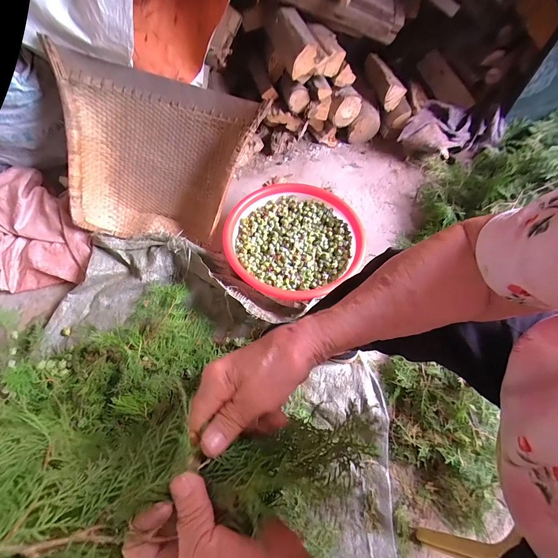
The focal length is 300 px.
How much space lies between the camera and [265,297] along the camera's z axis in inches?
29.04

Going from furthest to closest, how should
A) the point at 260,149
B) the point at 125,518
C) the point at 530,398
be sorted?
1. the point at 260,149
2. the point at 530,398
3. the point at 125,518

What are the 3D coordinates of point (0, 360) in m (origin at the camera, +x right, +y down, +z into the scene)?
(-0.568, 0.167, 0.607)

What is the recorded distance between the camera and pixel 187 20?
0.710 m

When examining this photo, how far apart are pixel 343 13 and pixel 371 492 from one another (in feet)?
4.094

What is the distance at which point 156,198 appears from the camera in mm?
880

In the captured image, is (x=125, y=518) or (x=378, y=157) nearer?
(x=125, y=518)

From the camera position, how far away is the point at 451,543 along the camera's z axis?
19.02 inches

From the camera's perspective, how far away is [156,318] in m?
0.735

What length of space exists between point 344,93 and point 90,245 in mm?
880

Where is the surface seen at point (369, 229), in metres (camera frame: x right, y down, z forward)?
(0.279, -0.154, 0.923)

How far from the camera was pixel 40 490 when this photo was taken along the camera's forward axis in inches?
8.03

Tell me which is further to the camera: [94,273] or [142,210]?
[142,210]

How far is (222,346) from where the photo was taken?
0.704 metres

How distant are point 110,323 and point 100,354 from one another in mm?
79

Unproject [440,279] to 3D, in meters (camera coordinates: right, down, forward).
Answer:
(0.140, 0.001, 0.258)

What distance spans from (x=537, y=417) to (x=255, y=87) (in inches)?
41.56

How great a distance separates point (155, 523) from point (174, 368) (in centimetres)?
48.4

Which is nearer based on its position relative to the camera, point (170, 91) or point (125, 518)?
point (125, 518)

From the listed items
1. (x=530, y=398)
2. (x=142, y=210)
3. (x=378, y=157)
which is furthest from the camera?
(x=378, y=157)

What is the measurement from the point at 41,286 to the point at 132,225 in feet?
0.903

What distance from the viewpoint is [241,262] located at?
74.7cm

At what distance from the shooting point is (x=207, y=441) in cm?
21.4
